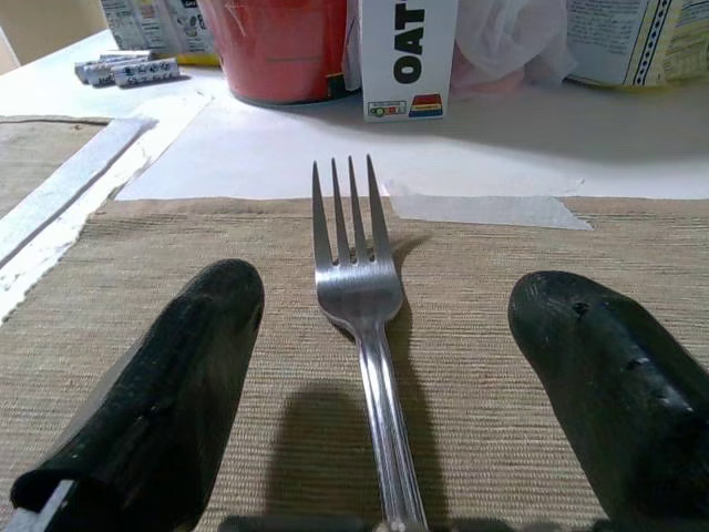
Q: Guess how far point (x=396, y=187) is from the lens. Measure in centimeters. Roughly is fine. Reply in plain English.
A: From the lens, point (x=396, y=187) is about 19cm away.
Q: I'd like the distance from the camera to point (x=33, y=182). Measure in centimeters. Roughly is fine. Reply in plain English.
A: From the lens, point (x=33, y=182) is about 21cm away.
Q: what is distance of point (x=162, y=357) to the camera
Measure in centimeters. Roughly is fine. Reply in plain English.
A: The range from the camera to point (x=162, y=357) is 6cm.
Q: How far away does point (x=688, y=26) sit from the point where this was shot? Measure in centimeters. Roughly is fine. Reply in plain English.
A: From where the picture was taken, point (x=688, y=26) is about 24cm away.
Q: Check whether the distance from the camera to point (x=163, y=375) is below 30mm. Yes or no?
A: No
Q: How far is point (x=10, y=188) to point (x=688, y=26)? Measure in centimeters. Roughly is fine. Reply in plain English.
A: Straight-line distance, point (x=10, y=188) to point (x=688, y=26): 35cm.
